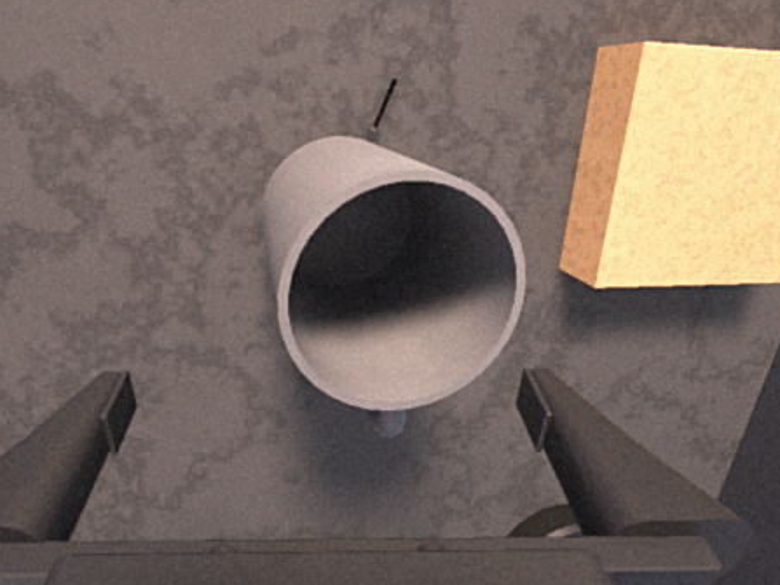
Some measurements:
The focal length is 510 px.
Does the spot at (417, 484) lie closer than 100 millimetres to the tips of the claw?
Options: No | Yes
No
With 79 millimetres more along my pointing direction, would I still be short of the box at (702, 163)?
Options: No | Yes
Yes
To grab the box, do I steer left or right?
Options: right | left
right
How far should the hand move laterally to line up with the mug?
Options: right 31 millimetres | left 31 millimetres
right 31 millimetres
